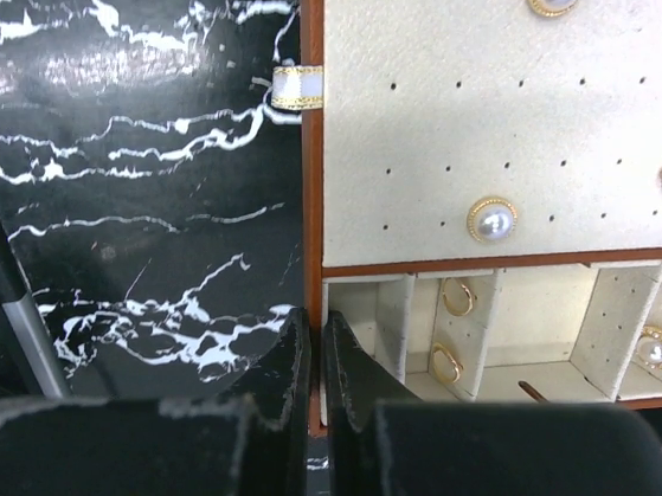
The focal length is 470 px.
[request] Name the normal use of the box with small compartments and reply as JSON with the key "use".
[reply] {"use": "storing and displaying jewelry"}
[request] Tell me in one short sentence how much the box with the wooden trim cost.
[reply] The photo doesn't show what the box cost, so I can't tell.
[request] How far from the camera would you say the spot at pixel <75, 216> is? Use mm. Number only.
[reply] 246
[request] i need the depth for the tray @ <413, 122>
Use mm. Number only.
[reply] 105
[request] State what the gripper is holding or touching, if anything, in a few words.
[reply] The edge of the wood-trimmed box
[request] please estimate depth for the spot at pixel <178, 5>
Use mm. Number only.
[reply] 213
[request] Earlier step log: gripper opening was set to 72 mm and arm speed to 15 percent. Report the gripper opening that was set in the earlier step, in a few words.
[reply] 72 mm
